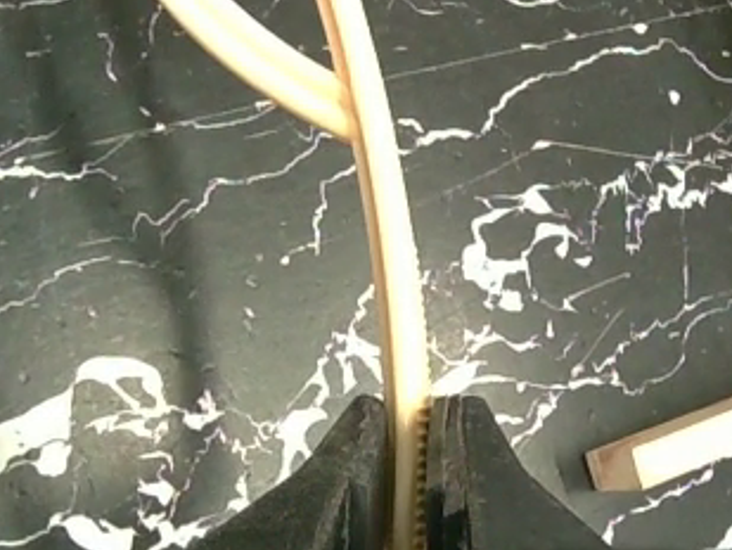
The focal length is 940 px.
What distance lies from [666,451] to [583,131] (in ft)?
0.35

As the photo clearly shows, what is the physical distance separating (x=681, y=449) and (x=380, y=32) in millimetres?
152

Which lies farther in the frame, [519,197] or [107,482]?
[519,197]

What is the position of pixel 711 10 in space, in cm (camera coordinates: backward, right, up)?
(-33.6, 12.8, 9.8)

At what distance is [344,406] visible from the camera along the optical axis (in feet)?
0.84

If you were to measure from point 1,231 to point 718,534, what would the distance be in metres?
0.23

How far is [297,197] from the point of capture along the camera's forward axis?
0.26 metres

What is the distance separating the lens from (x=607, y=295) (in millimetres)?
292

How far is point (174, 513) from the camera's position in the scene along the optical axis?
23.4 centimetres

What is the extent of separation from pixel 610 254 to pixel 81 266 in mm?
159

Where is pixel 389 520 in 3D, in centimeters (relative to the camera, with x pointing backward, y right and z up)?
(-12.7, 0.3, -3.3)

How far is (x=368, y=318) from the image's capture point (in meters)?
0.26

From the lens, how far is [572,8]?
31.3 centimetres

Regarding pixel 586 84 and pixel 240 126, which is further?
pixel 586 84

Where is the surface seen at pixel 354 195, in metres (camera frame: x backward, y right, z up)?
(-0.269, -0.003, 0.023)

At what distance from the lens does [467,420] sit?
0.12 m

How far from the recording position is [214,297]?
249 mm

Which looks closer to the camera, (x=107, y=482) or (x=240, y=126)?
(x=107, y=482)

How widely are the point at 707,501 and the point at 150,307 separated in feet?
0.60

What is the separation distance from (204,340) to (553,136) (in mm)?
130

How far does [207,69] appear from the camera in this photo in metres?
0.26

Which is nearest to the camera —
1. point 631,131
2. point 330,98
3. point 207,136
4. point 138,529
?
point 330,98

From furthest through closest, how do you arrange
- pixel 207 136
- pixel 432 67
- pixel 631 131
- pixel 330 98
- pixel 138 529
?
pixel 631 131
pixel 432 67
pixel 207 136
pixel 138 529
pixel 330 98
